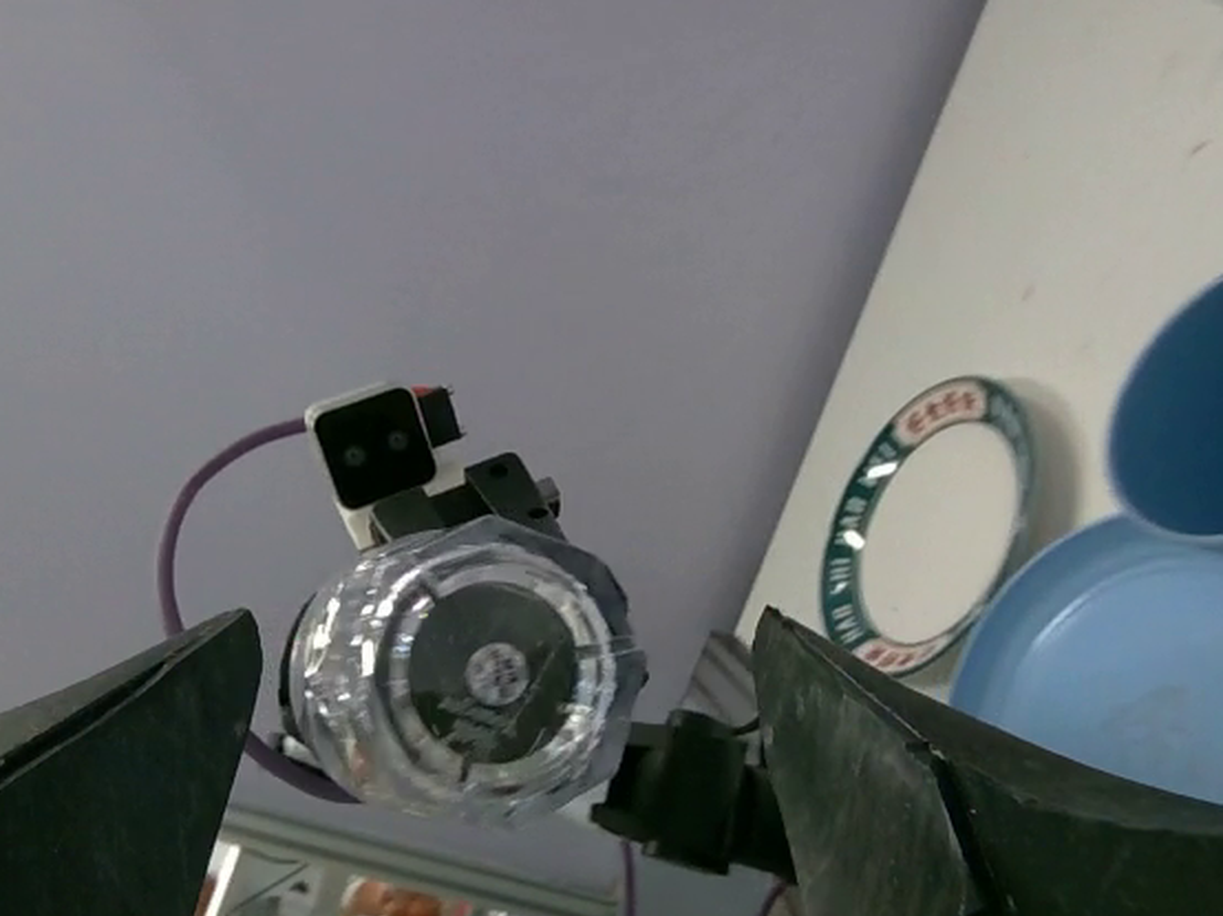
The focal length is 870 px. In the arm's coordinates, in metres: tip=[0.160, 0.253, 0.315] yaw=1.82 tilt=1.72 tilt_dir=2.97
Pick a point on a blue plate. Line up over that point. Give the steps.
Blue plate: at (1093, 656)
Spot straight below the gripper: right of the image
Offset right in the image ≈ -0.043 m
Offset up in the image ≈ 0.215 m
Image right, in the arm's axes = (cos(yaw), sin(yaw)) = (cos(1.82), sin(1.82)) = (-0.247, 0.969)
Image up, in the arm's axes = (-sin(yaw), cos(yaw)) = (-0.969, -0.247)
Move = offset right · image right + offset up · image up = -0.043 · (-0.247, 0.969) + 0.215 · (-0.969, -0.247) = (-0.198, -0.095) m
New position = tip + move = (0.160, 0.253) + (-0.198, -0.095) = (-0.038, 0.158) m
Distance to move = √((-0.198)² + (-0.095)²) = 0.220 m
Lined up already (within 0.02 m)? 0.220 ≥ 0.02, so no
